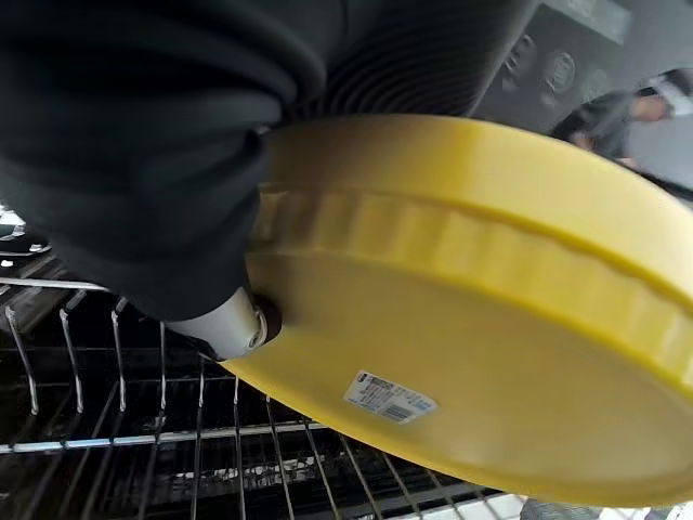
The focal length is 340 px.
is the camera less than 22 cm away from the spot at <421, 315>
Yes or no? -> yes
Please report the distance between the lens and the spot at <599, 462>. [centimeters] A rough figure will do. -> 15 cm
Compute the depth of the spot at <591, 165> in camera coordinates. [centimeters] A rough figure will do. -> 7 cm
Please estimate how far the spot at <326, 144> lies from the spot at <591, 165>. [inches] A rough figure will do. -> 2 in
